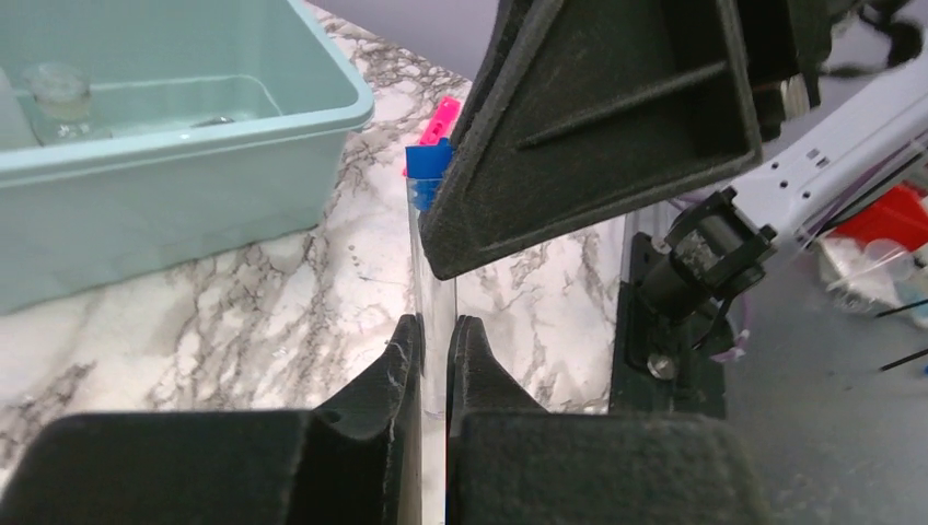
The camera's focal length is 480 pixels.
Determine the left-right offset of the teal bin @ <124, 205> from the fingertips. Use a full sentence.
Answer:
The side-to-side move that centers the gripper on the teal bin @ <124, 205> is 20.1 centimeters left.
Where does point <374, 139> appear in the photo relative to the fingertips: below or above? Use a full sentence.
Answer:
In the photo, point <374, 139> is above the fingertips.
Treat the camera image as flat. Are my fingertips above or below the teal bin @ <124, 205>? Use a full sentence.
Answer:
In the camera image, the fingertips are below the teal bin @ <124, 205>.
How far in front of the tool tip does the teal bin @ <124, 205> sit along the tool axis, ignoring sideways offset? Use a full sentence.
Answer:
The teal bin @ <124, 205> lies ahead of the gripper tips, along the gripper axis, by 13.2 centimeters.
